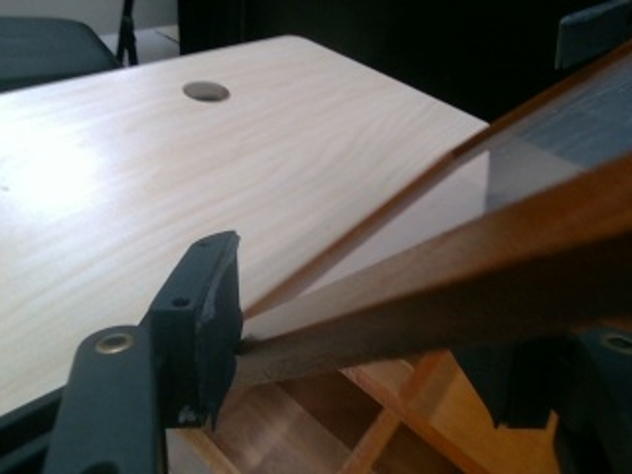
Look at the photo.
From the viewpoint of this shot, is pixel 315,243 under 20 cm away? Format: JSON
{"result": false}

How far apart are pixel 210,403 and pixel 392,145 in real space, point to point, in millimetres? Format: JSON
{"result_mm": 403}

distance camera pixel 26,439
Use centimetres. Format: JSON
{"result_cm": 6.2}

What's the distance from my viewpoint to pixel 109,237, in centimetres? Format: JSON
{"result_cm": 27.7}

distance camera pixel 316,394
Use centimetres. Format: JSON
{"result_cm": 22.5}

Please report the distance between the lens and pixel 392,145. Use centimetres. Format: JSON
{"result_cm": 45.0}

